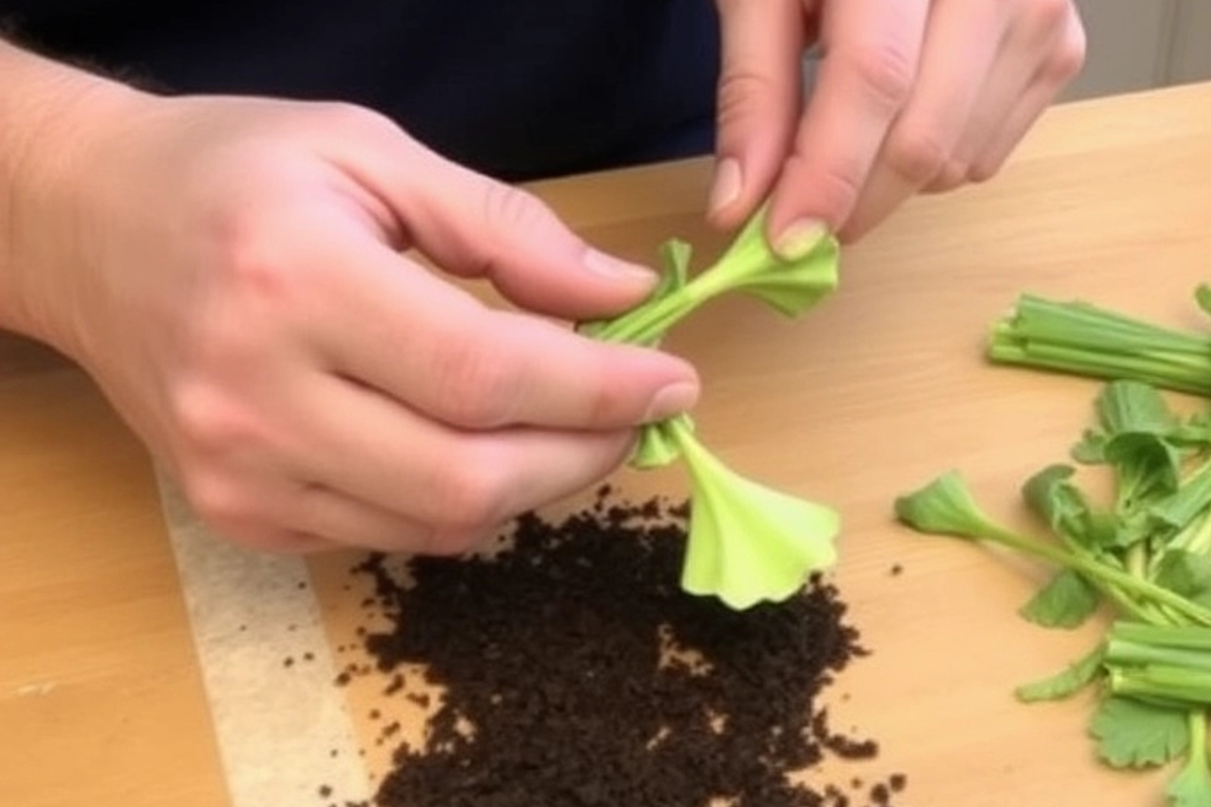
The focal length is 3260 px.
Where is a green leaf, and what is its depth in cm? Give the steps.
Position in the image: (748, 531)
Opposite edges: (655, 427), (804, 586)
Size in pixels = √((804 - 655)² + (586 - 427)²) = 218 px
Real size ≈ 4.7 cm
Distance from the camera = focal length · real size / size in pixels = 3260 · 4.7 / 218 = 70.3 cm
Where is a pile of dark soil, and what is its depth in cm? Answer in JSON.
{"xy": [664, 754], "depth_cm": 69.1}
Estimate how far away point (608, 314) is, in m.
0.705
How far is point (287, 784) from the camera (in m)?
0.685
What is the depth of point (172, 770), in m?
0.684
